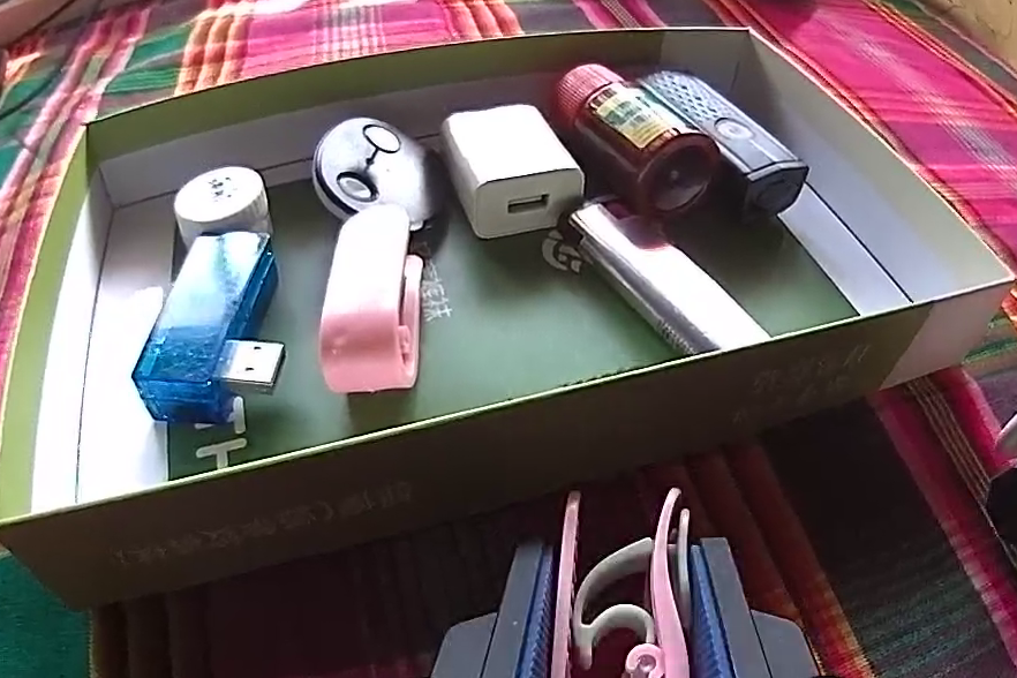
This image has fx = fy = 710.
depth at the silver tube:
176mm
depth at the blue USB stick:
143mm
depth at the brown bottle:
190mm
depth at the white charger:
185mm
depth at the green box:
132mm
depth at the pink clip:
118mm
